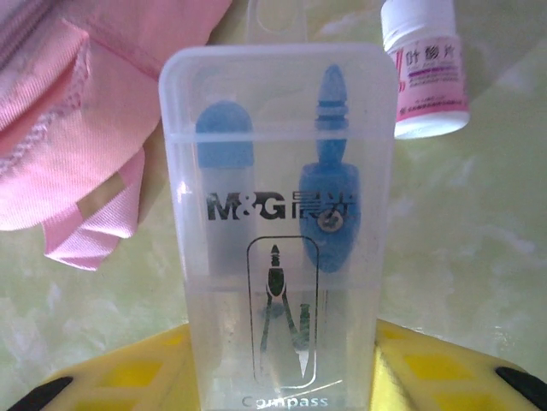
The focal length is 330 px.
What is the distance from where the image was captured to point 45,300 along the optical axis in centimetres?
21.2

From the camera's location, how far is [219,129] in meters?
0.062

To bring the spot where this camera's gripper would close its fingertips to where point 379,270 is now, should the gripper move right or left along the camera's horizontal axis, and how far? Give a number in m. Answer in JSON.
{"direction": "right", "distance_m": 0.019}

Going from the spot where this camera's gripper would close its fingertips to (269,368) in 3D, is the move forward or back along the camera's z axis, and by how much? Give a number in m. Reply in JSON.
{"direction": "back", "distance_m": 0.019}

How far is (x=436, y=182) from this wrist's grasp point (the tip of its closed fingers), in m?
0.095

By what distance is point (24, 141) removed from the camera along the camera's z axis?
12.6 centimetres

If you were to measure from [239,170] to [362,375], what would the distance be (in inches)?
2.08

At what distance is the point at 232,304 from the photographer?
70mm

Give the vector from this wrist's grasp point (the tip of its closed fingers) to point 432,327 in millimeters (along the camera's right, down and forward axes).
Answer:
(67, 17, 52)

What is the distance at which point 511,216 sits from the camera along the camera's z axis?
0.134 meters

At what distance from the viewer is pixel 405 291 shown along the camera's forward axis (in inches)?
5.81

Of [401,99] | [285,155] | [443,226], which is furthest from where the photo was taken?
[443,226]

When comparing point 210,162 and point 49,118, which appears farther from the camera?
point 49,118

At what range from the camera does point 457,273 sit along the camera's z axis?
0.141 meters

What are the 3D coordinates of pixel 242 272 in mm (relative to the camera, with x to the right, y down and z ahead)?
(-7, 14, 68)

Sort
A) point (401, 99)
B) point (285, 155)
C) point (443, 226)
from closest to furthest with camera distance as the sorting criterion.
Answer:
point (285, 155) < point (401, 99) < point (443, 226)

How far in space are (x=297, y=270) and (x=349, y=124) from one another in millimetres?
30

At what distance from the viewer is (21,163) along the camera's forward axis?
12.8 centimetres

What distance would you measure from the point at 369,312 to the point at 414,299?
9.0 centimetres

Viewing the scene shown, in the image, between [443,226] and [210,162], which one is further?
[443,226]

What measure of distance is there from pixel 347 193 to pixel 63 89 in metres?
0.119

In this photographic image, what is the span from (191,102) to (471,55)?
0.129 meters

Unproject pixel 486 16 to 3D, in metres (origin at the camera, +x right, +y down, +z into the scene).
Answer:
(0.085, -0.076, 0.133)

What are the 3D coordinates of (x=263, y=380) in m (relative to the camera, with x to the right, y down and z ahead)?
(-0.003, 0.039, 0.074)

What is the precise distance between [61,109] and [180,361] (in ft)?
0.345

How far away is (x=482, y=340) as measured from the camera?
0.139 meters
